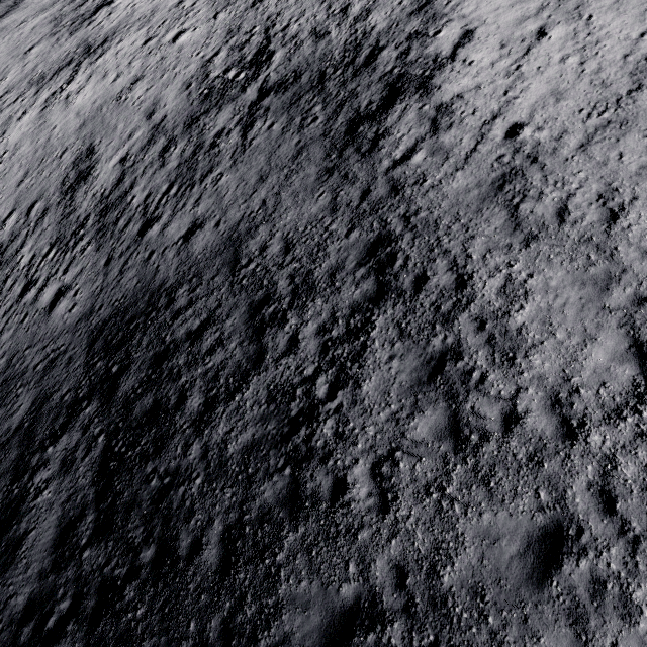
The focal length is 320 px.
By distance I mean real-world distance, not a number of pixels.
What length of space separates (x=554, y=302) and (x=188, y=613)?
37.6 feet

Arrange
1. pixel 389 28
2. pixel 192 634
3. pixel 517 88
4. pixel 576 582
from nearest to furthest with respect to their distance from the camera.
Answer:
pixel 576 582, pixel 192 634, pixel 517 88, pixel 389 28

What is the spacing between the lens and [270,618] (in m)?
6.99

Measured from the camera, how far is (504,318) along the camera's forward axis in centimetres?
798

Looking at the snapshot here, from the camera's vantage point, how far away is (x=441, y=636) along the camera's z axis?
5.93 meters

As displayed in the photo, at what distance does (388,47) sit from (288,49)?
579 cm

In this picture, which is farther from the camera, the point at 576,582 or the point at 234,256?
the point at 234,256

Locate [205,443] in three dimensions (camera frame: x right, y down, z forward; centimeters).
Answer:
(-343, 349, 943)

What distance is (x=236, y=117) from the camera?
1596cm

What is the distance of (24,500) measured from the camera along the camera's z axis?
11.5 meters

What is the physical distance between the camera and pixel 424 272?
925 centimetres

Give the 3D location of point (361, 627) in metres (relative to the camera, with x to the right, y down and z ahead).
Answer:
(0.75, 5.97, 6.36)

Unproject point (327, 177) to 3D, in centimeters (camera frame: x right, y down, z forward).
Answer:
(13, -552, 1222)

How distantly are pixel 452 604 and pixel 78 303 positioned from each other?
56.7ft

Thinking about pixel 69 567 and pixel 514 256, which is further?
pixel 69 567

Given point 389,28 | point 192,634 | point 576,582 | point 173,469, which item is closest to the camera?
point 576,582

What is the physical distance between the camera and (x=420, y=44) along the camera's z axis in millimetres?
14109

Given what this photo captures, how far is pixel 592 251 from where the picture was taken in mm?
8094

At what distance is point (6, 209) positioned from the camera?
20406 mm

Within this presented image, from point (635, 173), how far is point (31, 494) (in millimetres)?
21440

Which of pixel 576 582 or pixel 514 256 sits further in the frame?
pixel 514 256

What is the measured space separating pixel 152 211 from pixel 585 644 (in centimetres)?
1904

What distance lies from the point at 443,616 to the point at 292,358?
21.2 feet
